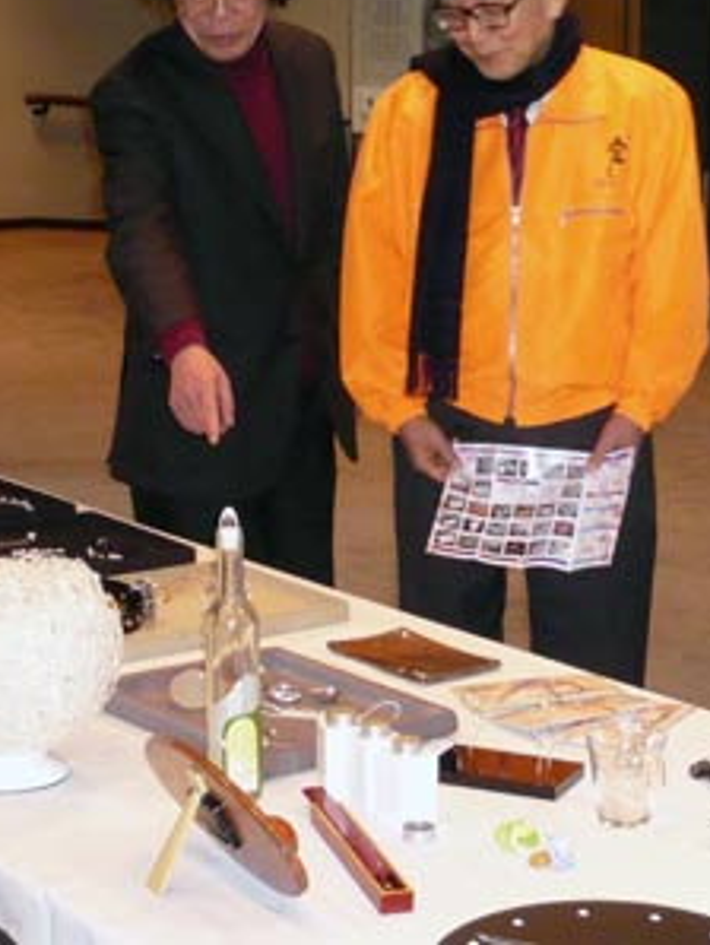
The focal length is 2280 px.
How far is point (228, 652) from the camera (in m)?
2.15
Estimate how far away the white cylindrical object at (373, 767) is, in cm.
210.2
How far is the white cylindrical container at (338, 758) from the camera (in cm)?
212.7
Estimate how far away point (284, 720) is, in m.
2.38
